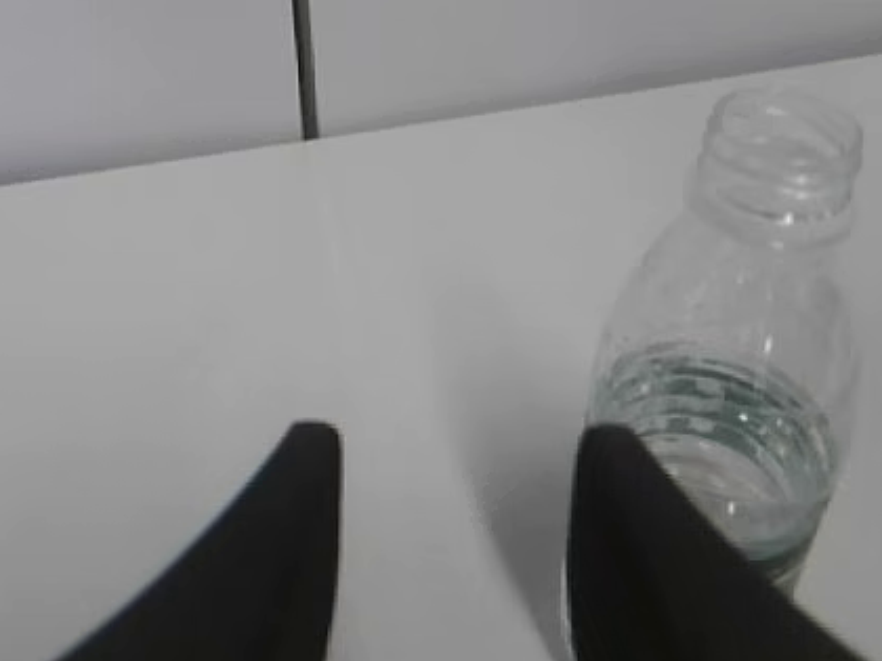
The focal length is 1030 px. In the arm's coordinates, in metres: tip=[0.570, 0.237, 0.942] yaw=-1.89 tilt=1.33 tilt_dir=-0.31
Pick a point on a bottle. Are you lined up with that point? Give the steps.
Bottle: pixel (729, 349)
Going straight down, the gripper lands: below the image
Error right in the image: about 0.054 m
Error up in the image: about 0.078 m
Image right, in the arm's axes = (cos(yaw), sin(yaw)) = (cos(-1.89), sin(-1.89)) = (-0.314, -0.949)
Image up, in the arm's axes = (-sin(yaw), cos(yaw)) = (0.949, -0.314)
Move = error right * image right + error up * image up = 0.054 * (-0.314, -0.949) + 0.078 * (0.949, -0.314) = (0.057, -0.076) m
Goal = tip + move = (0.570, 0.237) + (0.057, -0.076) = (0.627, 0.161) m
Length of the move = sqrt(0.057^2 + (-0.076)^2) = 0.095 m
Lined up (within 0.02 m)? 0.095 >= 0.02, so no
